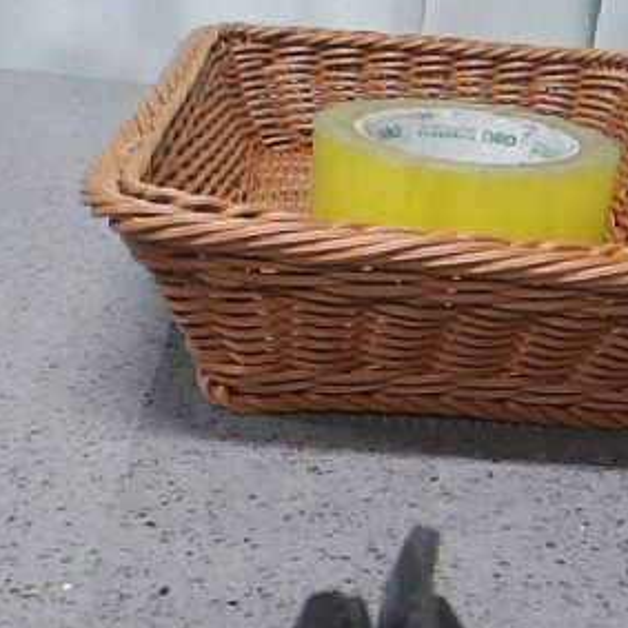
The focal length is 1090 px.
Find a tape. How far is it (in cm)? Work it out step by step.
Pixel: (398, 163)
Opposite edges: (314, 155), (615, 179)
Span in pixels = sqrt((615 - 314)^2 + (179 - 155)^2) = 302 px
True span: about 10.4 cm
Depth = focal length * true span / span in pixels = 1090 * 10.4 / 302 = 37.5 cm
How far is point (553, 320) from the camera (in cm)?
29.0
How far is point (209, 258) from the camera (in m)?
0.273
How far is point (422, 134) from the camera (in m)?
0.428
